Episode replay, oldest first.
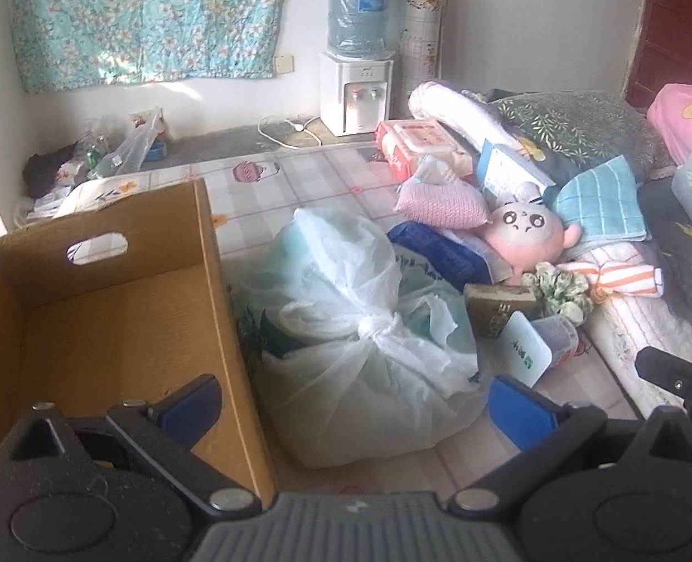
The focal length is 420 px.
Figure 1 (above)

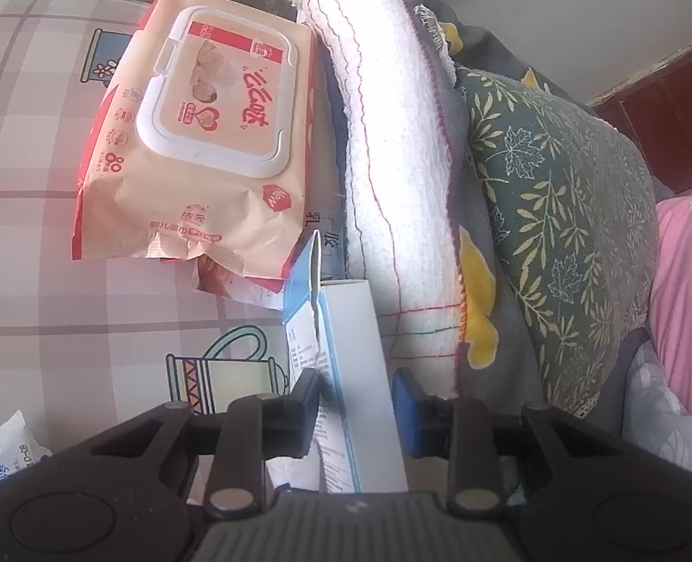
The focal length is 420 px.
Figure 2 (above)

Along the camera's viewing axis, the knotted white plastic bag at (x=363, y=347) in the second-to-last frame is 305 millimeters out.
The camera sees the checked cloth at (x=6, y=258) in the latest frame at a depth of 158 millimeters.
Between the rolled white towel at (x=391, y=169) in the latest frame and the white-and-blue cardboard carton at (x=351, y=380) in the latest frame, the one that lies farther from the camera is the rolled white towel.
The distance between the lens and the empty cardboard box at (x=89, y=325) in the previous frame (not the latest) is 416 millimeters.
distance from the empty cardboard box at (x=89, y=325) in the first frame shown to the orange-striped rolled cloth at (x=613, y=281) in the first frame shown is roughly 583 millimeters
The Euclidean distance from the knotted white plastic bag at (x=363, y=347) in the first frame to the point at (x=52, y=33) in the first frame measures 1945 millimeters.
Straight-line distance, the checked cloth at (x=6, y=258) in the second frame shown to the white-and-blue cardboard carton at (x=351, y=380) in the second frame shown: 180 millimeters.
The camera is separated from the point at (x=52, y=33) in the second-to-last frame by 1228 millimeters.
